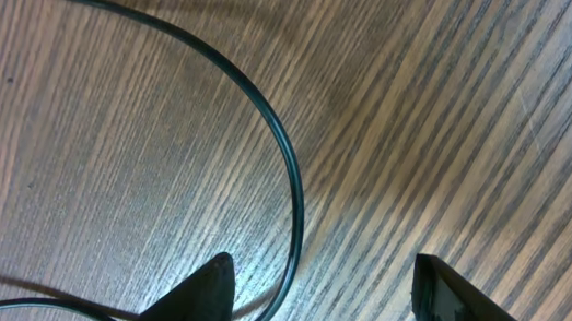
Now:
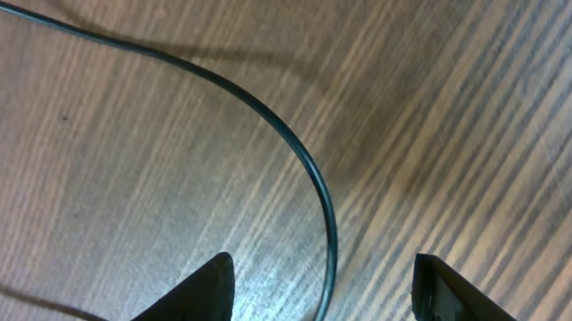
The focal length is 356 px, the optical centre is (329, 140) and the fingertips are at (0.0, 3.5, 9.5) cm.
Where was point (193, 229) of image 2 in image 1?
[155, 196]
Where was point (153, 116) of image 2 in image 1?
[107, 75]
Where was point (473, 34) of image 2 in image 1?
out of view
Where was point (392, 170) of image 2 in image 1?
[362, 127]
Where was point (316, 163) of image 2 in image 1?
[283, 123]
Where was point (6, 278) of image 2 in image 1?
out of view
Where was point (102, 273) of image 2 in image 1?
[62, 245]
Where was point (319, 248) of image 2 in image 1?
[288, 211]
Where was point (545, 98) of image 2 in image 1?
[522, 47]
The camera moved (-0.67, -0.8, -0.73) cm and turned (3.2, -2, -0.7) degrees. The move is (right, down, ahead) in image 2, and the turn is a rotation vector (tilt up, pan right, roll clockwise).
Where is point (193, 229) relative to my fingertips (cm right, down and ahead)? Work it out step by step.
In image 1: (155, 196)
Lens distortion: small
With the camera's turn undone = (155, 196) rotated by (-3.2, 2, 0.7) degrees = (168, 213)
Parallax in x = 168 - 193 = -25 px
Pixels from centre = 168 - 329 = -161 px
Depth = (focal length * move right - pixels from centre * move ahead) / parallax = (356 * (-0.67) - (-161) * (-0.73)) / (-25) = (-238.52 - 117.53) / (-25) = -356.05 / (-25) = 14.2 cm
Right of the camera = (x - centre x) * depth / focal length = (193 - 329) * 14.2 / 356 = -5.4 cm
Down from the camera = (y - centre y) * depth / focal length = (229 - 140) * 14.2 / 356 = 3.5 cm
From the fingertips = (right, down, depth) - fingertips = (-5.4, 3.5, 14.2) - (0.0, 3.5, 9.5) = (-5.4, 0.0, 4.7) cm
Between the fingers? no
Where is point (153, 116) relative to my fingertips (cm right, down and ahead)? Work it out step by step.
In image 1: (107, 75)
Lens distortion: small
With the camera's turn undone = (107, 75) rotated by (-3.2, 2, 0.7) degrees = (126, 94)
Parallax in x = 126 - 153 = -27 px
Pixels from centre = 126 - 329 = -203 px
Depth = (focal length * move right - pixels from centre * move ahead) / parallax = (356 * (-0.67) - (-203) * (-0.73)) / (-27) = (-238.52 - 148.19) / (-27) = -386.71 / (-27) = 14.3 cm
Right of the camera = (x - centre x) * depth / focal length = (153 - 329) * 14.3 / 356 = -7.1 cm
Down from the camera = (y - centre y) * depth / focal length = (116 - 140) * 14.3 / 356 = -1.0 cm
From the fingertips = (right, down, depth) - fingertips = (-7.1, -1.0, 14.3) - (0.0, 3.5, 9.5) = (-7.1, -4.5, 4.8) cm
Between the fingers? no
